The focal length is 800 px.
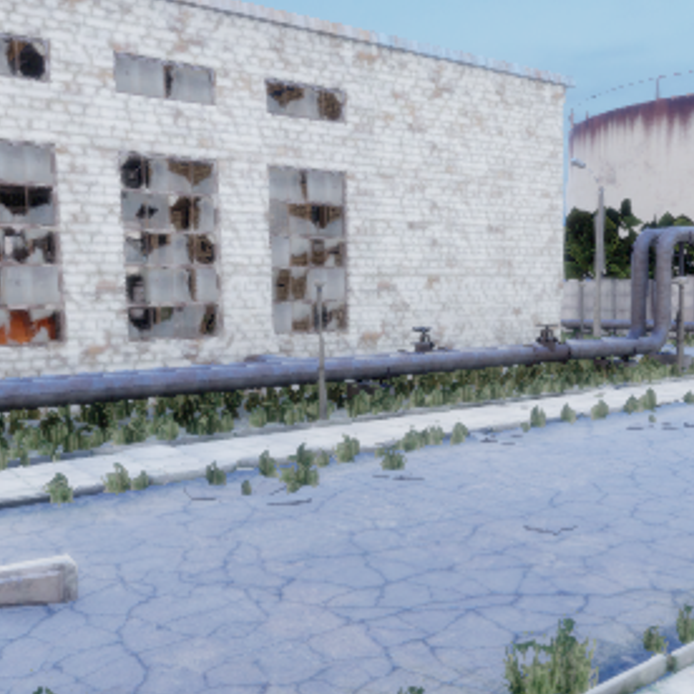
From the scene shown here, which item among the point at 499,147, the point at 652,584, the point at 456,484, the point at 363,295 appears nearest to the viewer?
the point at 652,584

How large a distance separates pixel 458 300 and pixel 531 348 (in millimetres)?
4673

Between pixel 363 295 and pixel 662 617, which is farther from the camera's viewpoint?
pixel 363 295

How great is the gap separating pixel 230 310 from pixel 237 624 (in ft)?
57.4

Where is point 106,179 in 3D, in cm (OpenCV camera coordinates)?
(-631, -438, 2216)

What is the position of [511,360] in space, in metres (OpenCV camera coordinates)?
(5.18, 0.49, 24.75)

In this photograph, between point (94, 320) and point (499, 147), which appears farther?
point (499, 147)

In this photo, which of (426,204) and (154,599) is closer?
(154,599)

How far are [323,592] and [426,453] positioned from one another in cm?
719

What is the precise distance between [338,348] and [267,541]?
16.8m

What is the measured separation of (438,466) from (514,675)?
817 centimetres

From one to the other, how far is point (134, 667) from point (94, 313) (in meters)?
16.7

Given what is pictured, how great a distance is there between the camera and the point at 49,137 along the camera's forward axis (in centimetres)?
2133

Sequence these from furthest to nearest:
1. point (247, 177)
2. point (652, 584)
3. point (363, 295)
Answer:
point (363, 295) → point (247, 177) → point (652, 584)

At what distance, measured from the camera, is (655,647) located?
21.1ft

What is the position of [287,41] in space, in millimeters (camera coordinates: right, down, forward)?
(-1690, -9132, 25038)

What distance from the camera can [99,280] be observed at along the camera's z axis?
22.1 metres

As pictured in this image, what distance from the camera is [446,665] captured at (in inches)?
250

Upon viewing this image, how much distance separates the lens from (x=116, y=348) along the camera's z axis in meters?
22.4

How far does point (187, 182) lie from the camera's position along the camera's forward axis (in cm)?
3880

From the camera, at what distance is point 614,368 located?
2779 cm

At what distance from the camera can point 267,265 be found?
24926mm

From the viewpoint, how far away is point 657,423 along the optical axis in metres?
17.6
